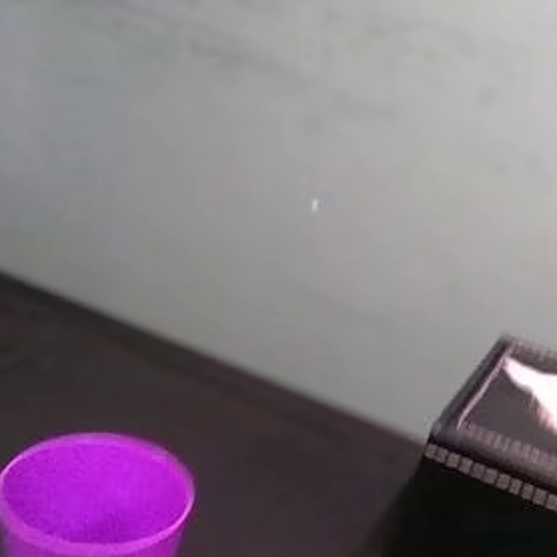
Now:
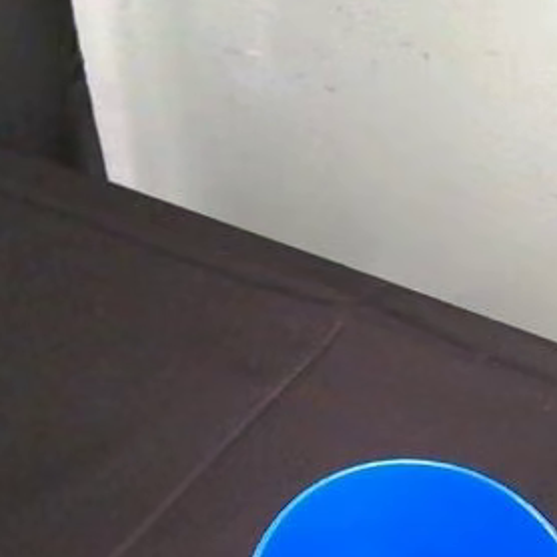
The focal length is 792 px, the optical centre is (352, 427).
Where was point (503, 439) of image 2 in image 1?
[189, 434]
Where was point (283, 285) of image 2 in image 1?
out of view
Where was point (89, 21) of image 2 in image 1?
out of view
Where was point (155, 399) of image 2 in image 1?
out of view
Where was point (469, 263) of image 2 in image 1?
[208, 345]
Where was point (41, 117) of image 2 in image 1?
out of view
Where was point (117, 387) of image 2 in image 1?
out of view
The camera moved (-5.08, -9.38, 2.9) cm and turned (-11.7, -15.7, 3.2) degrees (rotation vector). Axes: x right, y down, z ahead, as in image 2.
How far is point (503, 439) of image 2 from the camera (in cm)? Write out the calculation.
Same point in image 1: (189, 434)
Lens distortion: small
Corrected for the turn = (189, 434) rotated by (11.7, 15.7, -3.2) degrees = (404, 274)
Disparity in y = 274 - 439 = -165 px
Pixels from centre = 274 - 427 = -153 px
Depth = (focal length * move down - pixels from centre * move ahead) / disparity = (792 * (-9.38) - (-153) * 2.9) / (-165) = (-7428.96 - (-443.7)) / (-165) = -6985.26 / (-165) = 42.3 cm
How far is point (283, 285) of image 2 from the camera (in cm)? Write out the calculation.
Same point in image 1: out of view, so can't triangulate
Depth ~ 51.9 cm
